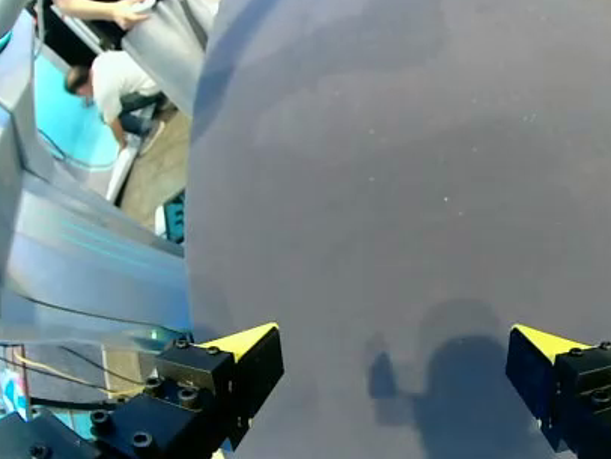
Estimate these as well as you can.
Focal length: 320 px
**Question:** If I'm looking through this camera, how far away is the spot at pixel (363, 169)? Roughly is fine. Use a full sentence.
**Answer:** From the viewpoint of this photo, the spot at pixel (363, 169) is 31 cm away.

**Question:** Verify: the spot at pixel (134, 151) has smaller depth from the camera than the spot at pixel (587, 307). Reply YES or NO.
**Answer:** NO

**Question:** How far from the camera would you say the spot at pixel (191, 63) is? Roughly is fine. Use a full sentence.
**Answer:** The spot at pixel (191, 63) appears at a camera distance of 91 cm.

